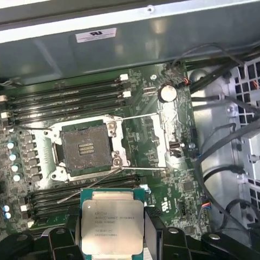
Planning a pinch grasp: is the dark square socket near (85,151) narrower than the 1 inch finger gap?
A. No B. Yes
=> A
the dark square socket near (85,151) vs the cpu near (111,221), which is further away
A. the cpu B. the dark square socket
=> B
distance the dark square socket near (85,151) and the cpu near (111,221)
A. 2.0 inches B. 5.4 inches C. 8.7 inches D. 3.3 inches
=> B
